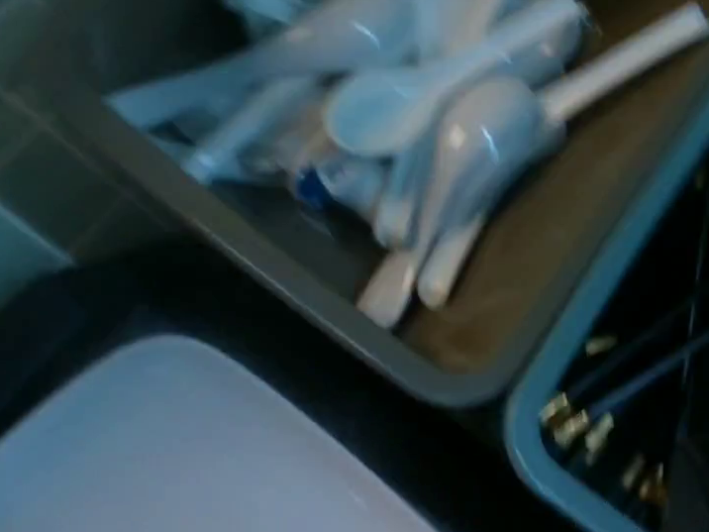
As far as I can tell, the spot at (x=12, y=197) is 38.2 centimeters from the camera.
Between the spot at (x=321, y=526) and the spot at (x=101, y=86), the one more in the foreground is the spot at (x=101, y=86).
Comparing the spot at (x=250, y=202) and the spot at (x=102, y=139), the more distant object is the spot at (x=250, y=202).
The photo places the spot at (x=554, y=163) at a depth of 45.2 centimeters.
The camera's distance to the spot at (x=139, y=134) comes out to 30.8 centimeters.
